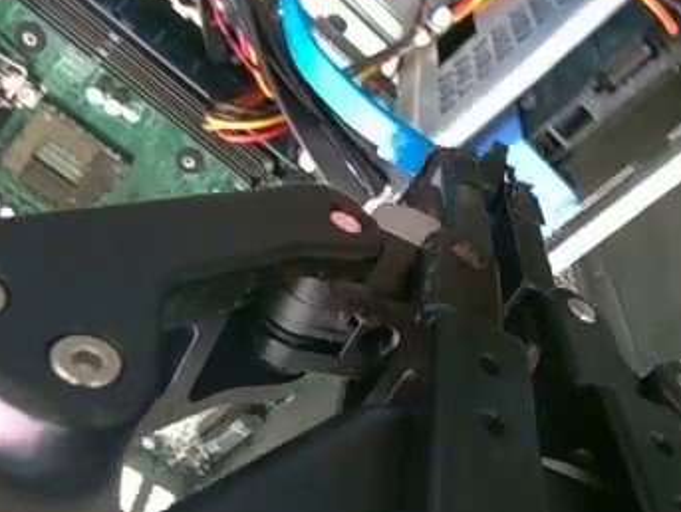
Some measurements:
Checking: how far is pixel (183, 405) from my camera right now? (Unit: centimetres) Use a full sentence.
Seen from the camera, pixel (183, 405) lies at a depth of 9.9 centimetres.
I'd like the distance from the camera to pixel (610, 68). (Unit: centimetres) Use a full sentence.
The depth of pixel (610, 68) is 16.4 centimetres.
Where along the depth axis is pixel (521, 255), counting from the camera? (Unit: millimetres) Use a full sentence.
The distance between the lens and pixel (521, 255) is 132 millimetres.
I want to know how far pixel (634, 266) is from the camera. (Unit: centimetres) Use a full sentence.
From the viewpoint of this photo, pixel (634, 266) is 26.4 centimetres away.
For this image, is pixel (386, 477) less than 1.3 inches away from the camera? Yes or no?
no
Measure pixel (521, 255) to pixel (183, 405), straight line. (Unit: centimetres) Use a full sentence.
Going straight from pixel (521, 255) to pixel (183, 405) covers 6.2 centimetres.
